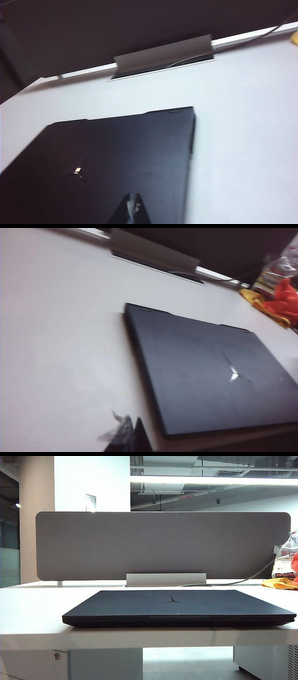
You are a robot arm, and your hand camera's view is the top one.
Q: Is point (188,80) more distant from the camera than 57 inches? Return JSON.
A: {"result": false}
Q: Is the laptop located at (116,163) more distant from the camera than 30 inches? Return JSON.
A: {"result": false}
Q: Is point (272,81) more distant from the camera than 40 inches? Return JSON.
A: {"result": false}
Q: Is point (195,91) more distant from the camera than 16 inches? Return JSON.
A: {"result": true}
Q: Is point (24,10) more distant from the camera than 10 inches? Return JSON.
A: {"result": true}
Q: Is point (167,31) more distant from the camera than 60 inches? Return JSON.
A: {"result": false}
